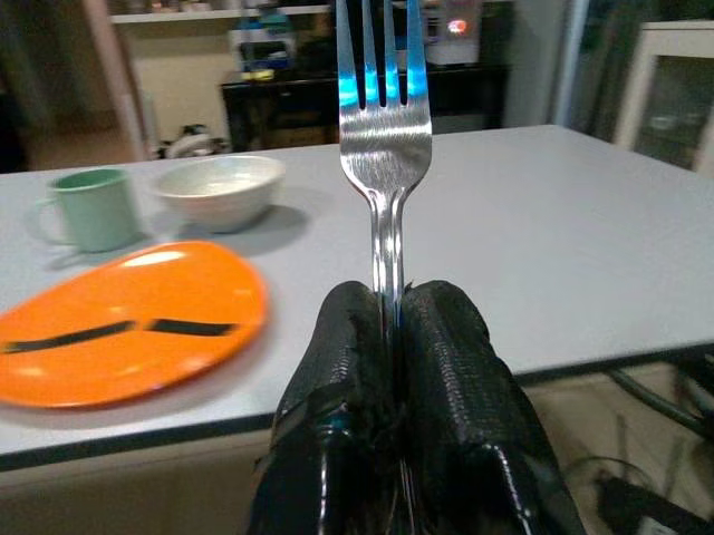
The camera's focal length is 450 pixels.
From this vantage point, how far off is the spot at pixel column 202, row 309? 0.387m.
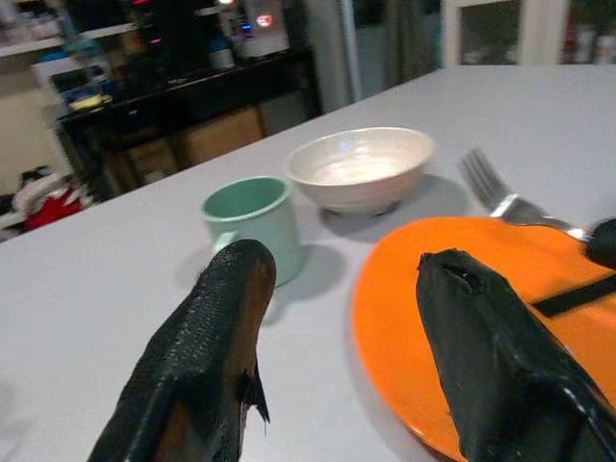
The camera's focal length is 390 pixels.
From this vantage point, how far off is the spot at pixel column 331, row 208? 0.414m.
